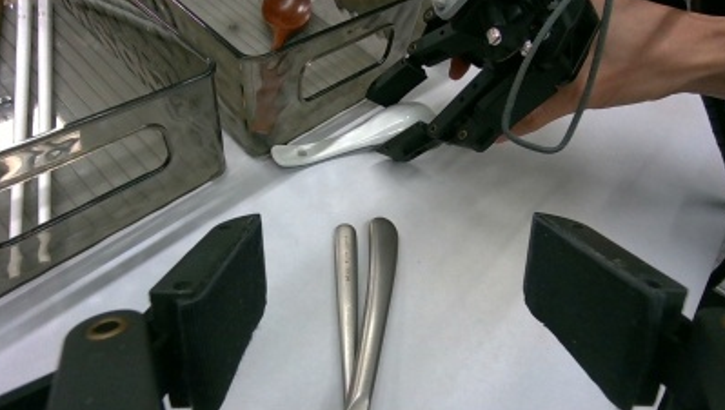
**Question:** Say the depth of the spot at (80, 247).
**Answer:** Approximately 19.9 cm.

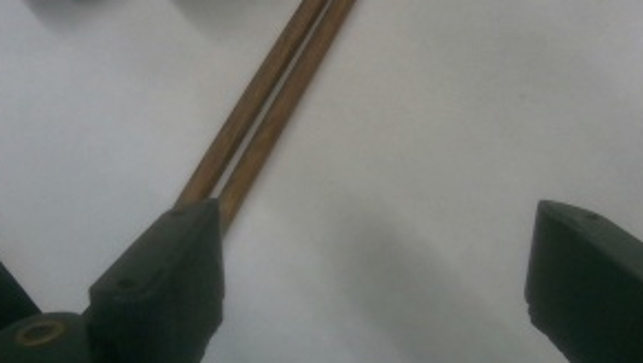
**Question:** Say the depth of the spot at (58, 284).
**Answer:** Approximately 14.4 cm.

